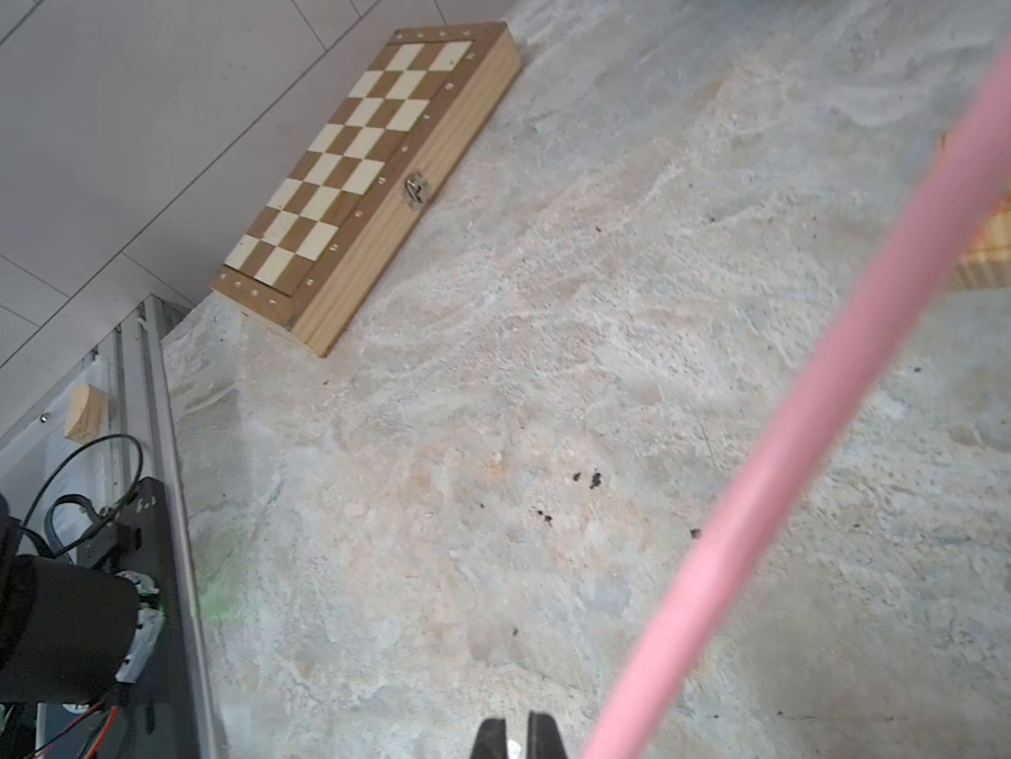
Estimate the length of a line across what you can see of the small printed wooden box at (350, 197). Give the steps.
True size ≈ 23.8 cm
Endpoints: (267, 320), (469, 24)
Size in pixels = √((469 − 267)² + (320 − 24)²) = 358 px
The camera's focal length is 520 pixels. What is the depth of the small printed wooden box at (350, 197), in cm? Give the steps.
Depth = focal length × true size / size in pixels = 520 × 23.8 / 358 = 34.6 cm
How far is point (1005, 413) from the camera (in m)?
0.170
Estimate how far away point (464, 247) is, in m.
0.320
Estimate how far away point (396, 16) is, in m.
0.436
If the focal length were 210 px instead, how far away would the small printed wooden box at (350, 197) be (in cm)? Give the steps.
Depth = focal length × true size / size in pixels = 210 × 23.8 / 358 = 14.0 cm
